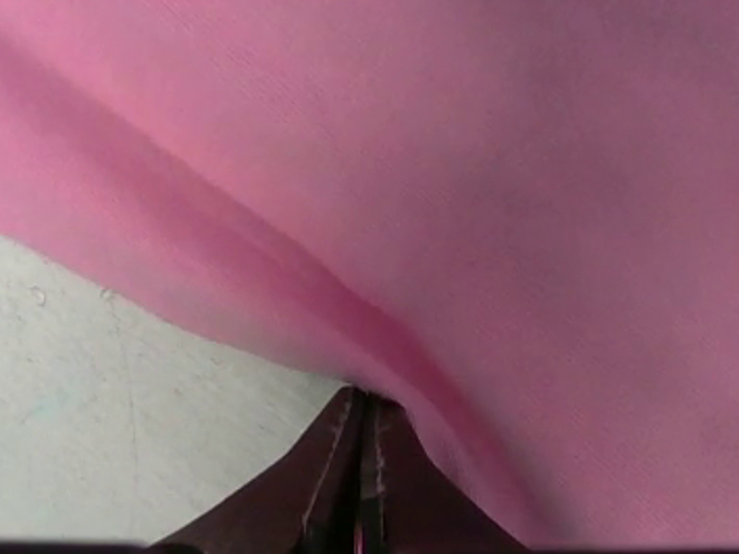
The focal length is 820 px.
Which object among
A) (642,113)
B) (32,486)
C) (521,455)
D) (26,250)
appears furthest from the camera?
(32,486)

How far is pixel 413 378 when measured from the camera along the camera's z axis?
149 mm

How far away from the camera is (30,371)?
0.594 feet

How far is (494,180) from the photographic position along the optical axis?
13.4 centimetres

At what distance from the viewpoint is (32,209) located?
0.164m

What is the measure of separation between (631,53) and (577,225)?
0.091ft

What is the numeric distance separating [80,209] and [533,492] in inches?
4.01

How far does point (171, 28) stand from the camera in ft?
0.476

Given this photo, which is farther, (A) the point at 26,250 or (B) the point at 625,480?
(A) the point at 26,250

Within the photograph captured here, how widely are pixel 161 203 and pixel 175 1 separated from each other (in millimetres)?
36

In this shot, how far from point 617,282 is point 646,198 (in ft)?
0.047

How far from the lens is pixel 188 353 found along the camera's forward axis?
0.162m

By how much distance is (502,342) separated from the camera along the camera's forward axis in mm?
142

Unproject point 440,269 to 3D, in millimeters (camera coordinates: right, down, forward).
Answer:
(12, -1, 143)

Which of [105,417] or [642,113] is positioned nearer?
[642,113]

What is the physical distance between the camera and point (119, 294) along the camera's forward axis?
0.164 meters

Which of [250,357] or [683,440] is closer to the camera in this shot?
[683,440]

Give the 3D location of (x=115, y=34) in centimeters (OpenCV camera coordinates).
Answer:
(-4.5, -4.3, 15.0)

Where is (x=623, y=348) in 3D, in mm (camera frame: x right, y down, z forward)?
(42, 12, 133)

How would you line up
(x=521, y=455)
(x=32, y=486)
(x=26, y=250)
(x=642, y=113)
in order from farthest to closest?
(x=32, y=486) > (x=26, y=250) > (x=521, y=455) > (x=642, y=113)

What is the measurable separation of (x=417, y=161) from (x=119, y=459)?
97mm

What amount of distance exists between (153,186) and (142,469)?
0.064 meters

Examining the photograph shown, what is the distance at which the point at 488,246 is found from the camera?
138 millimetres
